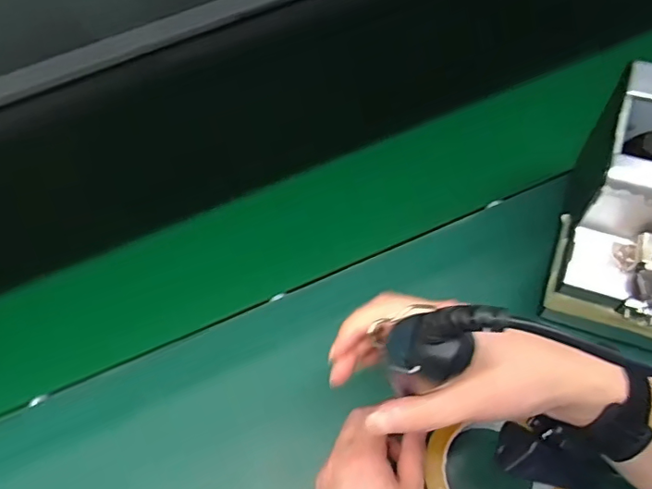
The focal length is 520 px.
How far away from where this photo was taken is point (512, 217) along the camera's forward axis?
58.2 centimetres

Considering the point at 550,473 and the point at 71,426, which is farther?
the point at 71,426

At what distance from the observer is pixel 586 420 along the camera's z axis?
1.000 ft

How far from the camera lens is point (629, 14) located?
1.163 meters

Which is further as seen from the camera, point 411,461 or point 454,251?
point 454,251

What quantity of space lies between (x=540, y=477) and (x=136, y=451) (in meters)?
0.328

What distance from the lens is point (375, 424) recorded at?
0.281 metres

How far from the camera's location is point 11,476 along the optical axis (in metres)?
0.449

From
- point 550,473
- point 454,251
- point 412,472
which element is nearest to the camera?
point 550,473

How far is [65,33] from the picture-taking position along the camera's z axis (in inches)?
94.93

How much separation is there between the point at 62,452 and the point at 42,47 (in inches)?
93.36

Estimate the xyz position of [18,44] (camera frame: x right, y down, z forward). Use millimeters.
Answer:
(-1279, -824, 2260)

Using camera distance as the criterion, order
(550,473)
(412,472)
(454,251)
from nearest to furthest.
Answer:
(550,473), (412,472), (454,251)

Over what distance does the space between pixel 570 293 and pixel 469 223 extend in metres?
0.207

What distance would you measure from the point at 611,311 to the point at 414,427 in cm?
22.3

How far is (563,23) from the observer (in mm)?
1307

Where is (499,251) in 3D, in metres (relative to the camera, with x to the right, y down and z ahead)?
(0.204, 0.011, 0.596)

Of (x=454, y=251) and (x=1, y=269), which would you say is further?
(x=1, y=269)

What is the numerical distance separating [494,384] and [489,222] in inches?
13.60

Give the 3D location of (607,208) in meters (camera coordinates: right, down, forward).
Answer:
(0.216, -0.026, 0.391)

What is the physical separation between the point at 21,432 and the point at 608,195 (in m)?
0.538

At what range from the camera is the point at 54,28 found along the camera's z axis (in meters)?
2.320

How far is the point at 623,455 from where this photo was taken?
0.982 feet
